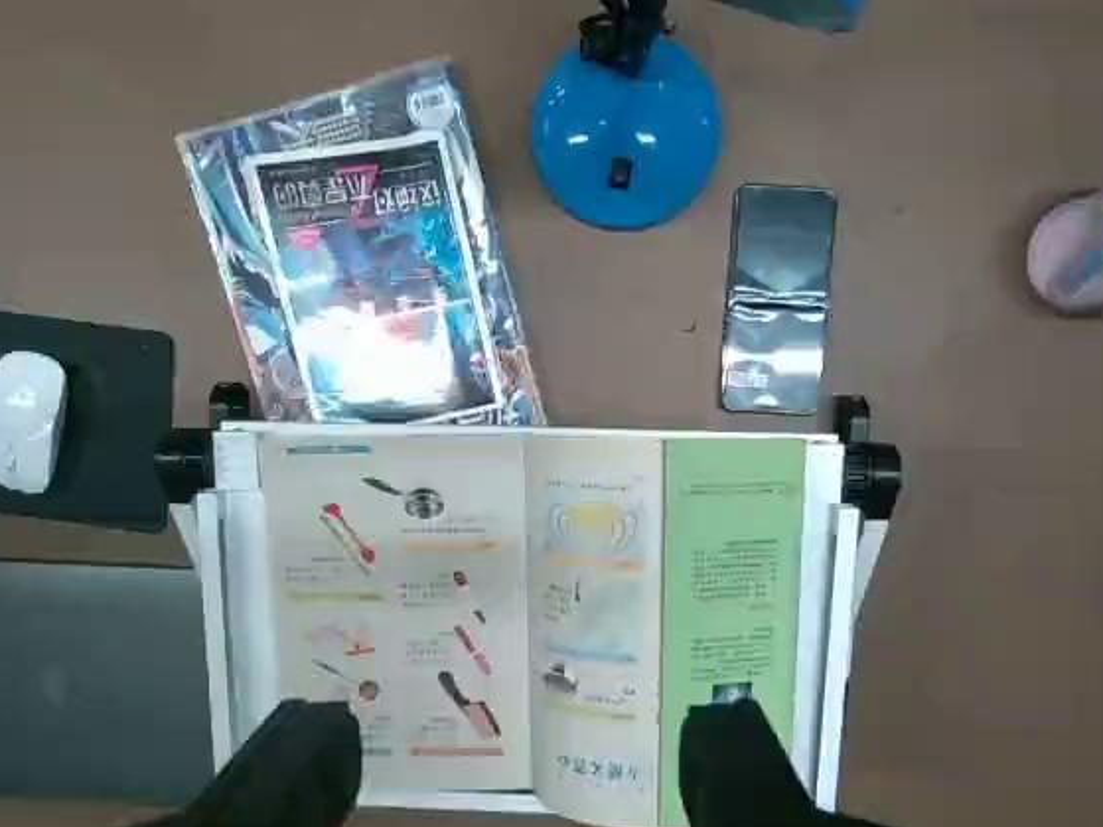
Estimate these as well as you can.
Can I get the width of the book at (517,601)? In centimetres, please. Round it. It's about 24 centimetres across.
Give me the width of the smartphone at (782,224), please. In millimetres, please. roughly 77 millimetres
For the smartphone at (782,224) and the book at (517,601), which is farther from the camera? The smartphone, it's more distant.
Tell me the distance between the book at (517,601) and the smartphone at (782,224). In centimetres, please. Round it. The distance is about 34 centimetres.
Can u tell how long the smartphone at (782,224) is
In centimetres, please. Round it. Best guess, 17 centimetres.
